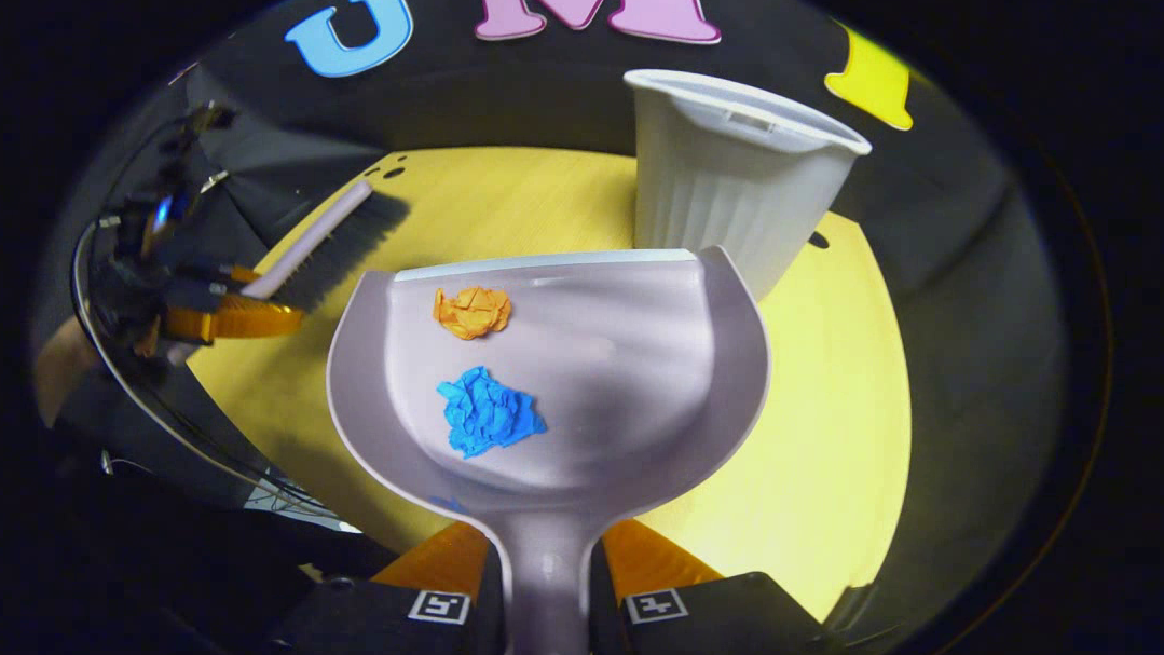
Quick check: is the blue wad near (487, 413) less than 6 cm wide?
Options: No | Yes
Answer:
Yes
Which way, up or down in the image, would the orange wad near (471, 311) have to slide to end up at the blue wad near (487, 413)?
Options: up | down
Answer:
down
